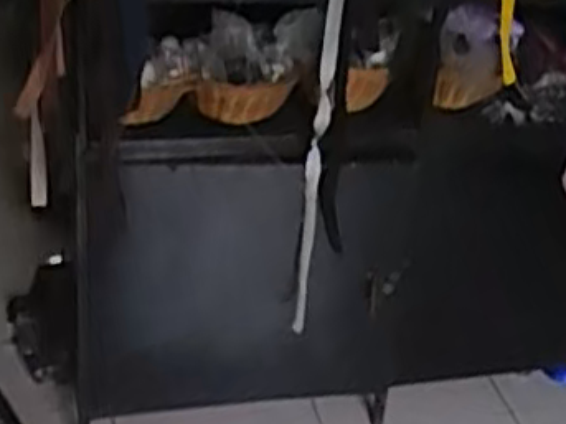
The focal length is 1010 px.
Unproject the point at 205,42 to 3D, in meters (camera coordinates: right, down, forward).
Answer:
(-0.119, -0.260, 1.544)

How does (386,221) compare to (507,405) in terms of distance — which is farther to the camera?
(507,405)

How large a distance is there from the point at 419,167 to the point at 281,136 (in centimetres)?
25.5

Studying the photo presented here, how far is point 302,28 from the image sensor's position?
5.019ft

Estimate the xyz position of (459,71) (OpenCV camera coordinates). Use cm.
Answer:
(28.7, -22.7, 162.4)

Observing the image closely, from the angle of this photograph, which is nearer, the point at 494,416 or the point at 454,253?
the point at 454,253

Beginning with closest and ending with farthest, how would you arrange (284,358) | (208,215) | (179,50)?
(179,50) → (208,215) → (284,358)

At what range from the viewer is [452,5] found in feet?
5.023

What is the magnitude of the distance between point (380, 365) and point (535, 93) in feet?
1.886

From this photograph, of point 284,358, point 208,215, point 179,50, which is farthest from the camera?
point 284,358

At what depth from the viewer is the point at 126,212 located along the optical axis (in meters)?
1.656

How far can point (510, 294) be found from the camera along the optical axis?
184.0 centimetres

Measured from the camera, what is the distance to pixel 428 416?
1959 millimetres

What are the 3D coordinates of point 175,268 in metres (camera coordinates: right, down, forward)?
(-0.181, 0.094, 1.742)

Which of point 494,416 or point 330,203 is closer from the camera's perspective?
point 330,203

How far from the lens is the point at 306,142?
1.600 m

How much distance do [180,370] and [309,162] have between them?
0.480 m

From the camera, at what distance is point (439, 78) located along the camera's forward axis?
5.340 ft

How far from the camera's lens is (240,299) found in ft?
5.858

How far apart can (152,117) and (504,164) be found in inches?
23.72

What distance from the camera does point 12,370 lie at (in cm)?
208.7

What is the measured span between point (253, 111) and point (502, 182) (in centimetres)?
46.3

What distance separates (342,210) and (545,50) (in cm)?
43.0
